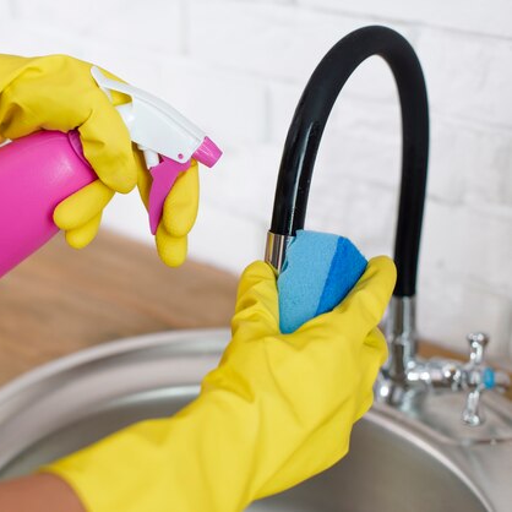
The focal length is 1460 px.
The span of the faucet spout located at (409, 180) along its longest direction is 268 mm.
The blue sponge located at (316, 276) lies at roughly 1018 mm from the camera.
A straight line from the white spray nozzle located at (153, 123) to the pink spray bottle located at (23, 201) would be 111 mm long.
